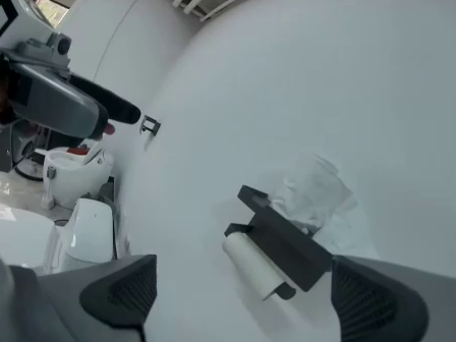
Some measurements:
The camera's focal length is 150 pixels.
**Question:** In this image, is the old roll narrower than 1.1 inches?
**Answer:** No

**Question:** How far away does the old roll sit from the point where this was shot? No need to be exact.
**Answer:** The distance between the camera and the old roll comes out to 8 inches.

